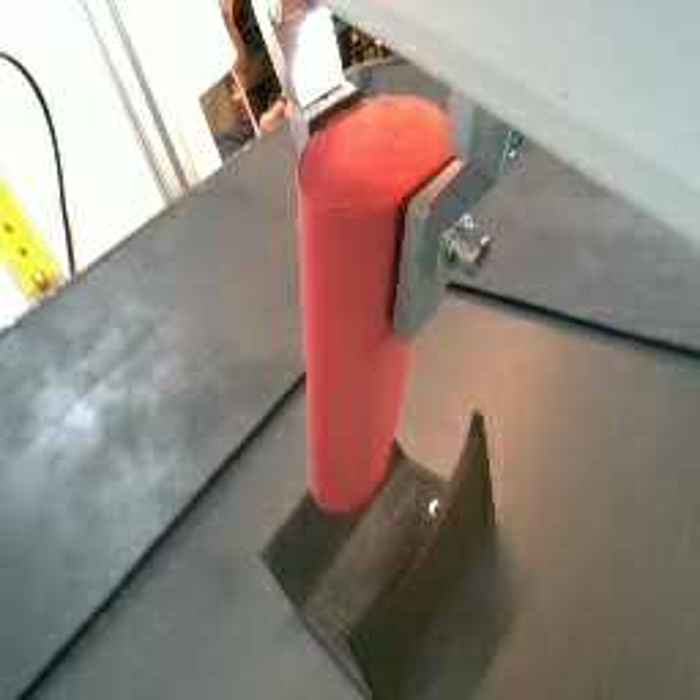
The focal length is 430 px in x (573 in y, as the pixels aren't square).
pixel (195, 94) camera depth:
51.6 cm
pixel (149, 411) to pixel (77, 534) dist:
9.4 cm
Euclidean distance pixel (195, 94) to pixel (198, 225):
14.4 cm
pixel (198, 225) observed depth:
46.2 cm
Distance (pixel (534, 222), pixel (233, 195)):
31.9 cm
